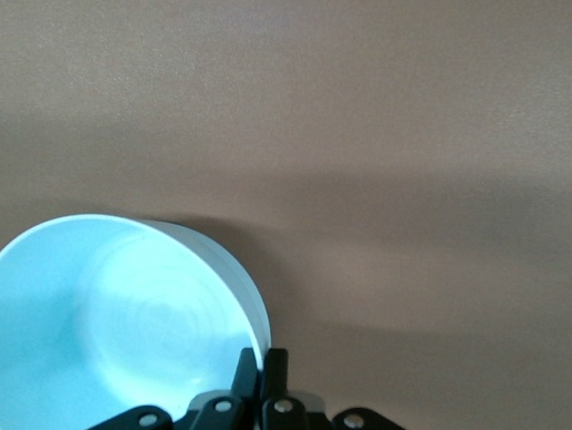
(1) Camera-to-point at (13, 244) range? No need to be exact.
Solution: approx. 15 centimeters
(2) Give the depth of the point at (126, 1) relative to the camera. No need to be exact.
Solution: approx. 18 centimeters
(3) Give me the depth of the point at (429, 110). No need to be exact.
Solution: approx. 18 centimeters
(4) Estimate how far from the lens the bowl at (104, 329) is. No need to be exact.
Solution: approx. 20 centimeters
